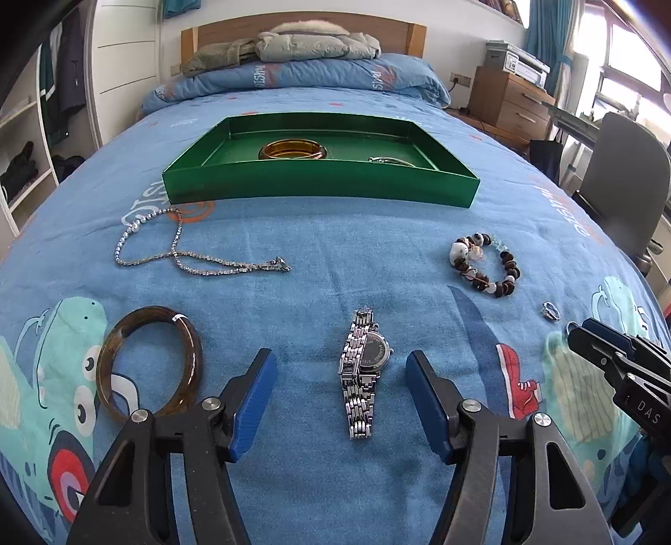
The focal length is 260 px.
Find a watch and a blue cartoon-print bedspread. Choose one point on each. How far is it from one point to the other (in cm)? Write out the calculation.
Watch: at (367, 351), depth: about 12.4 cm
Blue cartoon-print bedspread: at (350, 252), depth: about 17.1 cm
Offset across the image: about 5.5 cm
Depth offset = 17.1 - 12.4 = 4.7 cm
Straight-line distance = sqrt(offset across the image^2 + depth offset^2) = sqrt(5.5^2 + 4.7^2) = 7.2 cm
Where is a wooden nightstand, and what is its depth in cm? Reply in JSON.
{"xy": [504, 101], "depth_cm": 106.7}
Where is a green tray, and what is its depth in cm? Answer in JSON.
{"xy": [222, 165], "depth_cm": 18.4}
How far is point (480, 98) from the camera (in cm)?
127.1
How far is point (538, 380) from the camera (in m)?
0.119
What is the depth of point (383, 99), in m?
0.761
